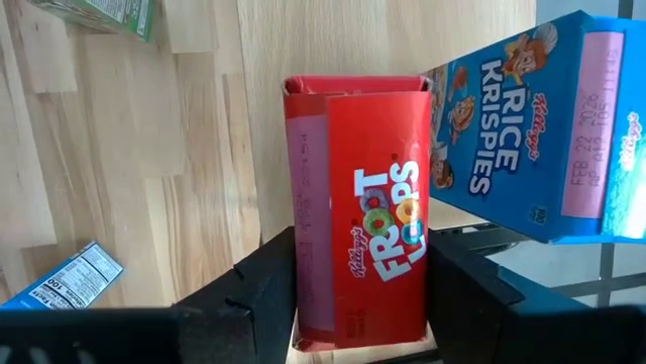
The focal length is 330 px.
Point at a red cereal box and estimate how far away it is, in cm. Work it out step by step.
Pixel: (357, 125)
Edge pixels: (295, 213), (426, 213)
Span in pixels = 426 - 295 = 131 px
True span: about 3.4 cm
Distance from the camera = focal length * true span / span in pixels = 330 * 3.4 / 131 = 8.6 cm
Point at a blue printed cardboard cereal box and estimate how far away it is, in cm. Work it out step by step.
Pixel: (539, 161)
Edge pixels: (535, 27), (535, 239)
Span in pixels = 239 - 27 = 212 px
True span: about 7.2 cm
Distance from the camera = focal length * true span / span in pixels = 330 * 7.2 / 212 = 11.2 cm
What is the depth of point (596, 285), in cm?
155.6
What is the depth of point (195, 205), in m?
0.341
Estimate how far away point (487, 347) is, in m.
0.063
